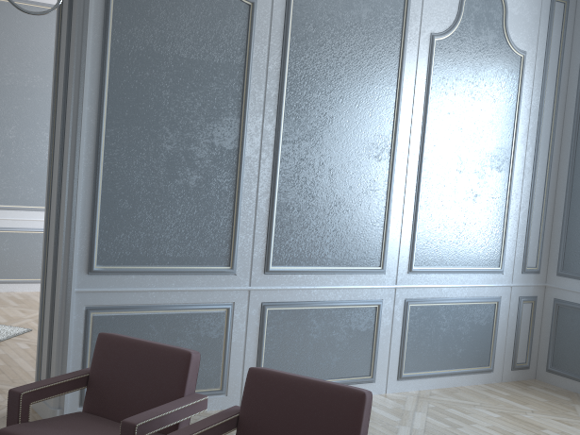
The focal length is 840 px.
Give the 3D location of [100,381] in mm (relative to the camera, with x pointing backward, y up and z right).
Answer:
(-3206, -637, -736)

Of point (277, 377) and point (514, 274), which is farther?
point (514, 274)

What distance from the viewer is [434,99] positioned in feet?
16.7

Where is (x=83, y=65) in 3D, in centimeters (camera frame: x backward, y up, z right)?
(-388, 71, -97)

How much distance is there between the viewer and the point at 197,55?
13.8ft

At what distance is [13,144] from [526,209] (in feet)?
14.4

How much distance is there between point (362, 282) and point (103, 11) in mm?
2135

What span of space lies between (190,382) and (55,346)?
3.82 ft

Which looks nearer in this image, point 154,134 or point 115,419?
point 115,419

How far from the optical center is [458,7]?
16.8ft

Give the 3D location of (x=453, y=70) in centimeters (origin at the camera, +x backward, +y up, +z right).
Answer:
(-515, 89, 99)

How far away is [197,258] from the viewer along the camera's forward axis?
4308mm

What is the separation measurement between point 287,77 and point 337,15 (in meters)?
0.47

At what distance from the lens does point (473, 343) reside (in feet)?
18.0

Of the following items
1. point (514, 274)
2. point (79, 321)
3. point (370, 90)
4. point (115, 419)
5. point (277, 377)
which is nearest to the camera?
point (277, 377)

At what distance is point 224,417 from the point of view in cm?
285

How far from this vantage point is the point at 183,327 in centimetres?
430

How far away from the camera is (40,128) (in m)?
7.41

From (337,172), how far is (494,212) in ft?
4.26

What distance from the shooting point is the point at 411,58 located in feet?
16.3

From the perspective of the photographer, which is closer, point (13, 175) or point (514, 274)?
point (514, 274)

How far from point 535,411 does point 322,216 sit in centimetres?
175

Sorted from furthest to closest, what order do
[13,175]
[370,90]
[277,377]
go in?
[13,175] → [370,90] → [277,377]
